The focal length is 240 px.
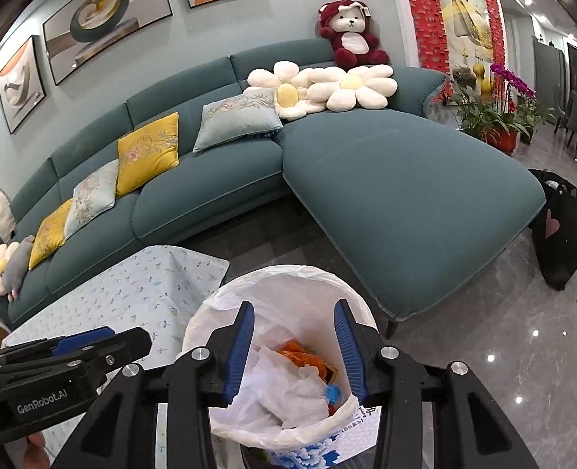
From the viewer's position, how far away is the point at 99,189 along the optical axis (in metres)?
0.951

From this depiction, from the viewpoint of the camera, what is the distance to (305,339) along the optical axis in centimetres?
42.3

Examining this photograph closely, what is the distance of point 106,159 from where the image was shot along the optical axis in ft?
3.640

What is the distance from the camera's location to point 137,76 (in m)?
1.080

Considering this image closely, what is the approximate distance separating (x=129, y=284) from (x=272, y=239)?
728mm

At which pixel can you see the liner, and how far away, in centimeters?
[292, 286], 35.3 centimeters

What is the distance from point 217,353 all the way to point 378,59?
5.886ft

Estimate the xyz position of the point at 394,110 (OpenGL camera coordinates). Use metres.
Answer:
(0.533, 0.644, -1.034)

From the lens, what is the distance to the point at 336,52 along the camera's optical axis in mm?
1265

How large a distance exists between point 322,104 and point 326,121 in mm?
284

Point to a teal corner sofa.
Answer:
[390,204]

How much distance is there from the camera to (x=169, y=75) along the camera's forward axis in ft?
3.832

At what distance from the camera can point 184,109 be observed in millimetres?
1185

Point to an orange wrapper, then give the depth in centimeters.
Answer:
(303, 356), 40.7 centimeters

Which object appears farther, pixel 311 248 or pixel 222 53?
pixel 222 53

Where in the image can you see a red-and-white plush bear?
[351,33]

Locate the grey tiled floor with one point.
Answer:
(487, 337)

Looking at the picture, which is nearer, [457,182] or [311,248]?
[457,182]

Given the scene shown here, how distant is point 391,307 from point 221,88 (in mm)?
1451

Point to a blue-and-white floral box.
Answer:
(312, 457)

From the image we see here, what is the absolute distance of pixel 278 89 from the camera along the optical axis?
119.8cm

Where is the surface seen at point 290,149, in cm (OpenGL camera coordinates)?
(0.6, 32.7, -89.1)

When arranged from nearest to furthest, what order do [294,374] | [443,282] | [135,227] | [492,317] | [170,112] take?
[294,374]
[443,282]
[492,317]
[135,227]
[170,112]
